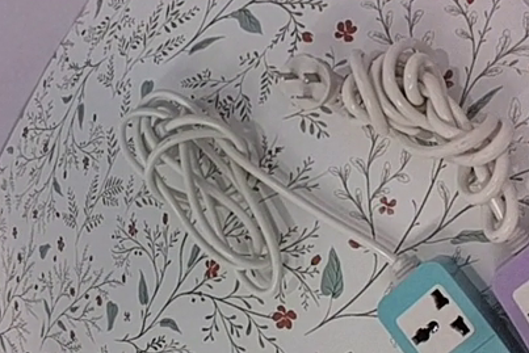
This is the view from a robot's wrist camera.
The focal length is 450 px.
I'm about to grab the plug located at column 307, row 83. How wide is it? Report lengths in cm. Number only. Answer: 3.6
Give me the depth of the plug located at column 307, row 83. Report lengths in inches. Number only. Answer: 9.9
